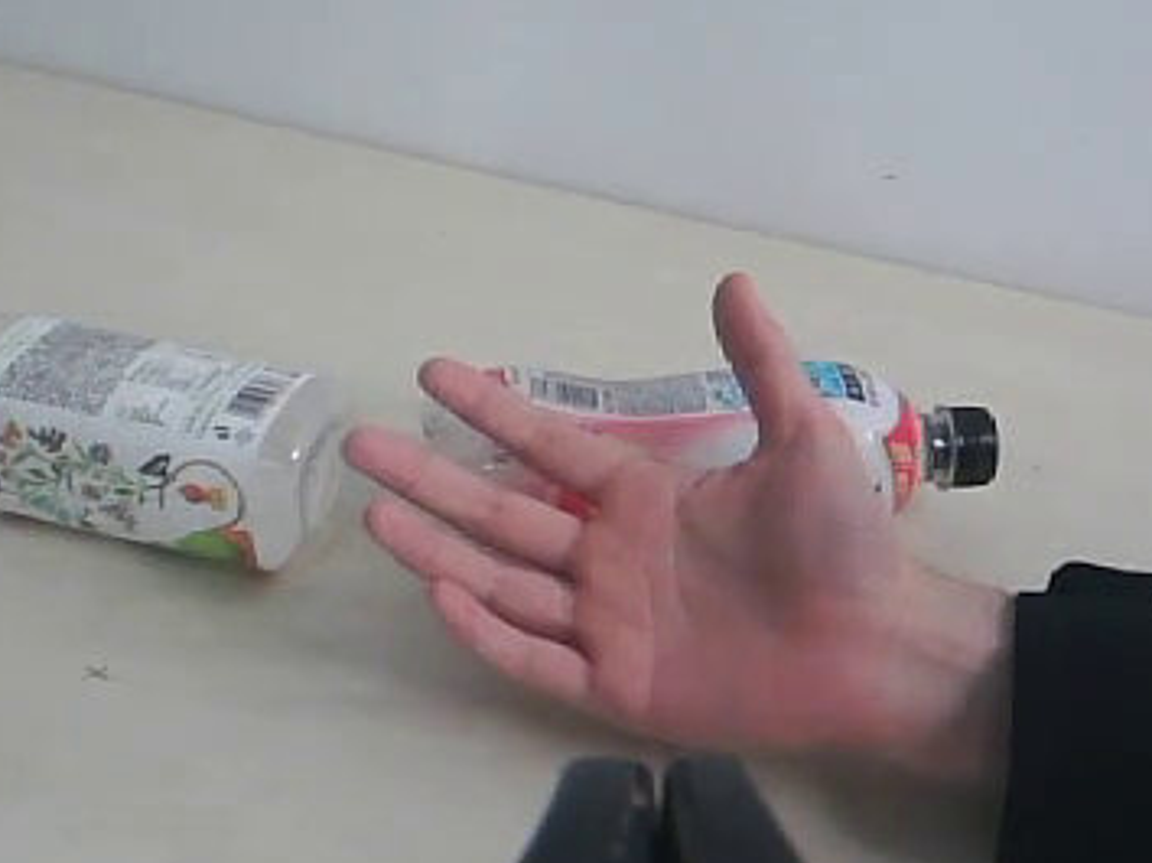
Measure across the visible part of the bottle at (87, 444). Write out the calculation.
Actual size: about 6.8 cm
Edges: (69, 525), (112, 334)
Size in the image = sqrt((112 - 69)^2 + (525 - 334)^2) = 196 px
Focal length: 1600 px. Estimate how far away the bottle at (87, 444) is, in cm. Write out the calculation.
Depth = focal length * actual size / size in the image = 1600 * 6.8 / 196 = 55.5 cm
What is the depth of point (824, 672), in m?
0.459
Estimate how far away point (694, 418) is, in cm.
55.8
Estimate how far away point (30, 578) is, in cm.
55.9
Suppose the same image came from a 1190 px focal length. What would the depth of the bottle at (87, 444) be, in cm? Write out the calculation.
Depth = focal length * actual size / size in the image = 1190 * 6.8 / 196 = 41.3 cm
